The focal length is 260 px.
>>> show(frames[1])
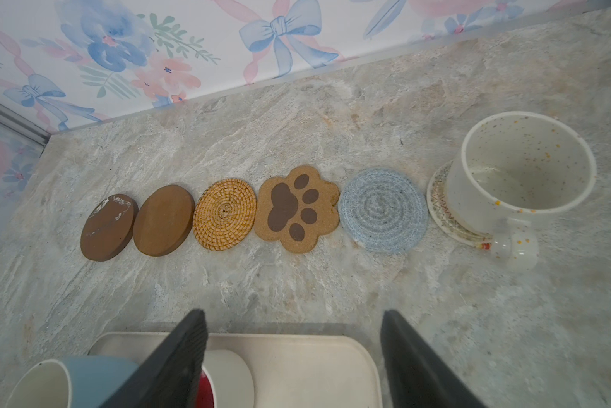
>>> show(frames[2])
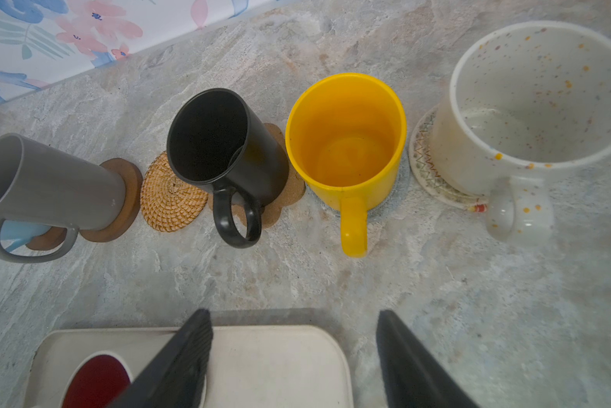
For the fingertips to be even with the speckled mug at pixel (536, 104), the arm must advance fourteen centimetres.
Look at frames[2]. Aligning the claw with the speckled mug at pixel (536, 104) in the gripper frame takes nineteen centimetres to the right and four centimetres up.
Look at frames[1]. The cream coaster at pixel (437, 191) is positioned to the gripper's right.
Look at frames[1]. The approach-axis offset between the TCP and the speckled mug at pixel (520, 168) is eighteen centimetres.
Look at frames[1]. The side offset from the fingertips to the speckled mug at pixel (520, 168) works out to twenty-four centimetres to the right.
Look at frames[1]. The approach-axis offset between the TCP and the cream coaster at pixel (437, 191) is twenty-one centimetres.
